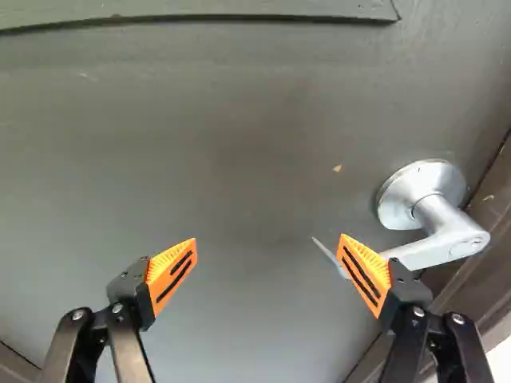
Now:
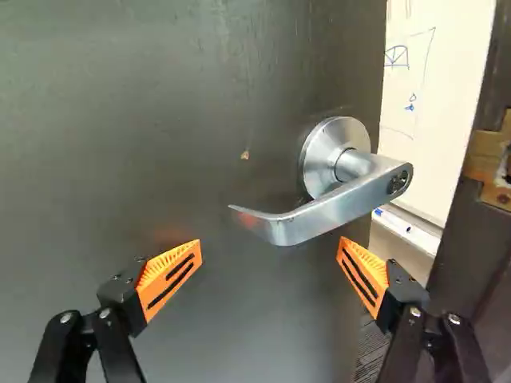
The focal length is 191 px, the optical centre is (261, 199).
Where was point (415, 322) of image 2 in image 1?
on the gripper
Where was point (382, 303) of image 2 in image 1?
on the gripper
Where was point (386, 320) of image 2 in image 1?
on the gripper
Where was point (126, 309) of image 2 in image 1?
on the gripper
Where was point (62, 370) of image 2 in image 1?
on the gripper
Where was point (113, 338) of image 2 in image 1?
on the gripper
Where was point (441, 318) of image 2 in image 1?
on the gripper
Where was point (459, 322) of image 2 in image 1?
on the gripper
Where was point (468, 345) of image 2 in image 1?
on the gripper
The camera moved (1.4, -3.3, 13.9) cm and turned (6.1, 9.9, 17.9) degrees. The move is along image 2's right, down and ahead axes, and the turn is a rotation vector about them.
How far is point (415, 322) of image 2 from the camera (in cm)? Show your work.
In image 1: it moves with the camera, so can't triangulate
Depth by eye ≈ 9.5 cm
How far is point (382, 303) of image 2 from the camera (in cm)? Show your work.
In image 1: it moves with the camera, so can't triangulate
Depth by eye ≈ 11.6 cm
